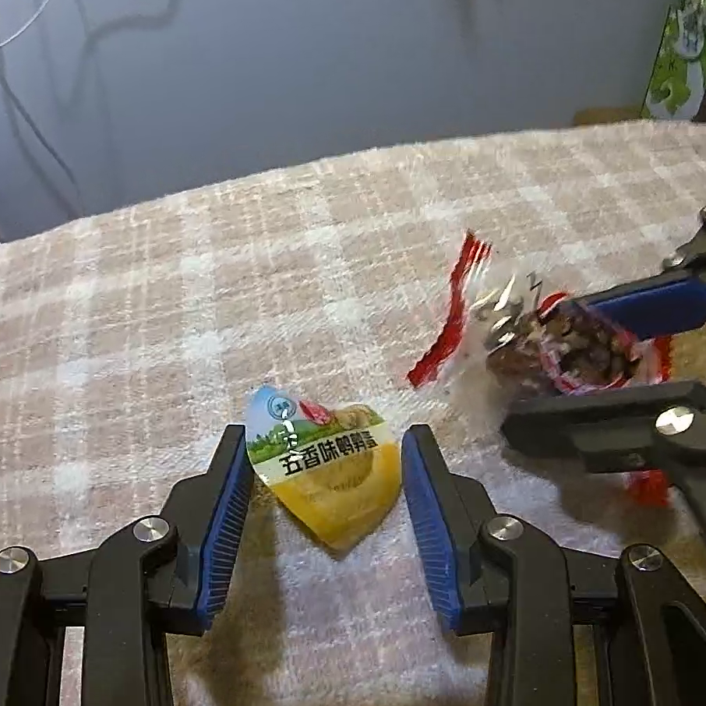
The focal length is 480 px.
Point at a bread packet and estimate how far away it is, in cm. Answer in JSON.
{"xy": [330, 464], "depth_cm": 10.7}
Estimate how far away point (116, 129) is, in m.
0.554
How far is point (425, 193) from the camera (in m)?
0.197
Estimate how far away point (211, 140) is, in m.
0.610
